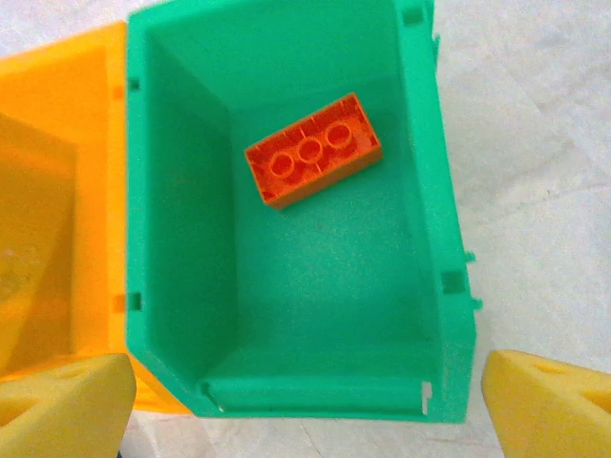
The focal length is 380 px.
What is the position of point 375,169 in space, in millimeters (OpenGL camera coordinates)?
(40, 32, -199)

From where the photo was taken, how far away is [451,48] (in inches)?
7.76

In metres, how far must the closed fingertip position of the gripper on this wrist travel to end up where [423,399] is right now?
0.074

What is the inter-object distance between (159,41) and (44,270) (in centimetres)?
15.8

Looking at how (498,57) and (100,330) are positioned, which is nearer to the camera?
(498,57)

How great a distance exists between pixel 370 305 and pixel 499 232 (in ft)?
0.236

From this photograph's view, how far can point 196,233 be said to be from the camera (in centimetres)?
17.6

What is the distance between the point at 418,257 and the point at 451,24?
126mm

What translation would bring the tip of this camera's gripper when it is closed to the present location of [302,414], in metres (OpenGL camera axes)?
(-0.001, -0.045, -0.069)

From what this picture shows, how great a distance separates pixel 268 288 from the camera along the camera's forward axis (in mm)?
206

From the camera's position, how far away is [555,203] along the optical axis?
0.572ft

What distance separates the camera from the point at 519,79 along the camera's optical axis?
18.6 cm

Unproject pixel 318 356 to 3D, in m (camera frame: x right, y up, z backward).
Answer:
(0.009, -0.062, -0.185)

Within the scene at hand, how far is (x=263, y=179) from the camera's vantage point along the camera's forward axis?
19.5 centimetres

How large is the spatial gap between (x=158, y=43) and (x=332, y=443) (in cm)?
20.8

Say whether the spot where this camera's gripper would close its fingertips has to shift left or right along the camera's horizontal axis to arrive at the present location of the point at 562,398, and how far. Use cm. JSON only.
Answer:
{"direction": "right", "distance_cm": 4.5}

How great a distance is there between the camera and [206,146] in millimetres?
195

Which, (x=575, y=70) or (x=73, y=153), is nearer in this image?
(x=575, y=70)

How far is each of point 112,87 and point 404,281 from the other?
0.161m

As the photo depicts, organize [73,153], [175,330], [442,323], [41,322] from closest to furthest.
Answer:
1. [442,323]
2. [175,330]
3. [41,322]
4. [73,153]

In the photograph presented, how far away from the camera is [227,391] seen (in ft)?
0.525

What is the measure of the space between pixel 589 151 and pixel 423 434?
0.508 feet

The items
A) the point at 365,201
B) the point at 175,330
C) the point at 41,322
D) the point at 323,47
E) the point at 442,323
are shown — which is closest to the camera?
the point at 442,323

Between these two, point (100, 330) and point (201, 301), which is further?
point (100, 330)

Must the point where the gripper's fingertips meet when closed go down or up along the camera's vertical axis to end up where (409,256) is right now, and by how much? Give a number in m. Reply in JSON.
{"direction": "up", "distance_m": 0.022}

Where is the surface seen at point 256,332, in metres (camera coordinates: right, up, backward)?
(-0.024, -0.056, -0.204)

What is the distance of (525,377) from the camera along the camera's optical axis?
7.6cm
